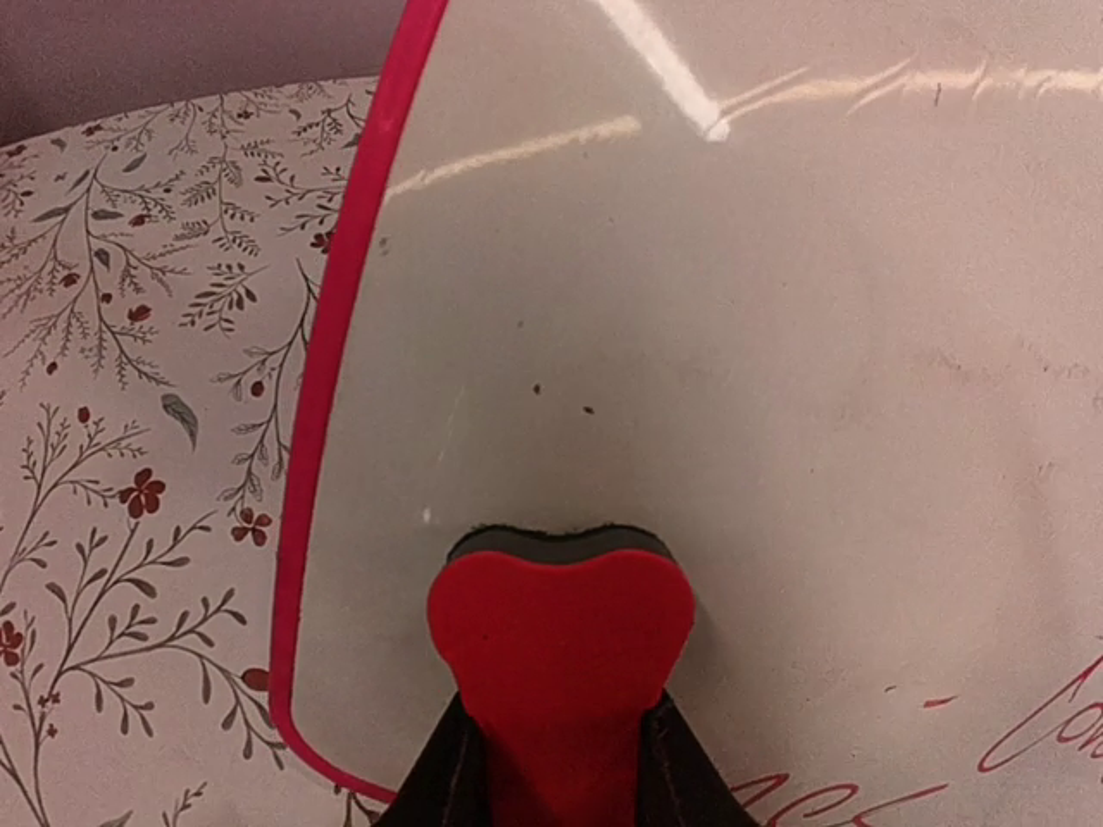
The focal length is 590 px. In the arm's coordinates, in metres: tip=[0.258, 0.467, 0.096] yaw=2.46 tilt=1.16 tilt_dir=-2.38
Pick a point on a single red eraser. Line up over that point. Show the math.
Single red eraser: at (560, 629)
Spot straight below the gripper: (562, 711)
Gap right in the image ≈ -0.006 m
Gap up in the image ≈ 0.007 m
Image right, in the arm's axes = (cos(yaw), sin(yaw)) = (cos(2.46), sin(2.46)) = (-0.777, 0.630)
Image up, in the arm's axes = (-sin(yaw), cos(yaw)) = (-0.630, -0.777)
Move = gap right × image right + gap up × image up = -0.006 × (-0.777, 0.630) + 0.007 × (-0.630, -0.777) = (0.000, -0.009) m
New position = tip + move = (0.258, 0.467) + (0.000, -0.009) = (0.258, 0.458) m
Length of the move = √(0.000² + (-0.009)²) = 0.009 m
Lined up to begin with (within 0.02 m)? 0.009 < 0.02, so yes
